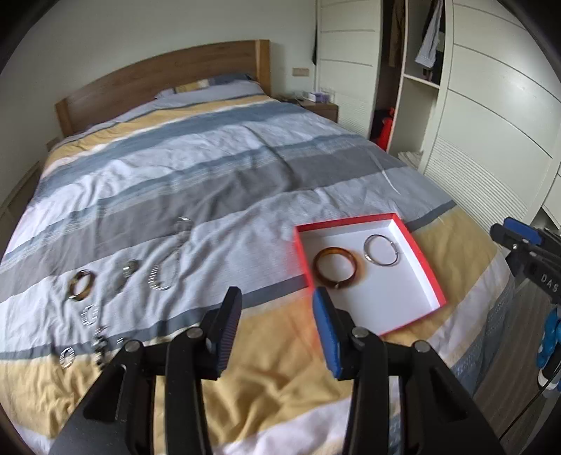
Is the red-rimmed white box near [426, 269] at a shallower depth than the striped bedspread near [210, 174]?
Yes
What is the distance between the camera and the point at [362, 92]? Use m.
1.252 m
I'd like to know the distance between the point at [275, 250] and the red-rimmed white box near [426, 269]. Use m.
0.264 m
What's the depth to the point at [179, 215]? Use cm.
42.8 cm
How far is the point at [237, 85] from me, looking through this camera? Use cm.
123.9 cm
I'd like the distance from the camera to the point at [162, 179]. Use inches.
21.0 in
